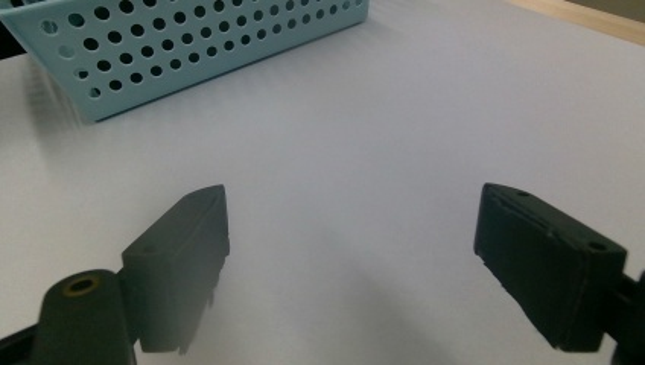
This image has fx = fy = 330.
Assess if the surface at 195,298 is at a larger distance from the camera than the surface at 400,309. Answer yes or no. No
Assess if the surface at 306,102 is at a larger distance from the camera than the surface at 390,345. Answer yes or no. Yes
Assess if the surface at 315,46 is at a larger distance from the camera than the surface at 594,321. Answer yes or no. Yes
